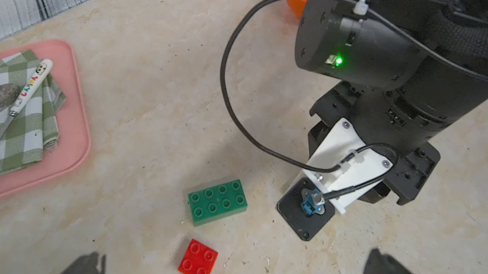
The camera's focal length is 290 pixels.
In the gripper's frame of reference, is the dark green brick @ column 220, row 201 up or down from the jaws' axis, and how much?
Down 16.0cm
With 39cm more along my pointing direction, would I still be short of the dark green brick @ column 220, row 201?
No
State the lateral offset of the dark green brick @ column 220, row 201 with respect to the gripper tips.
Left 0.6cm
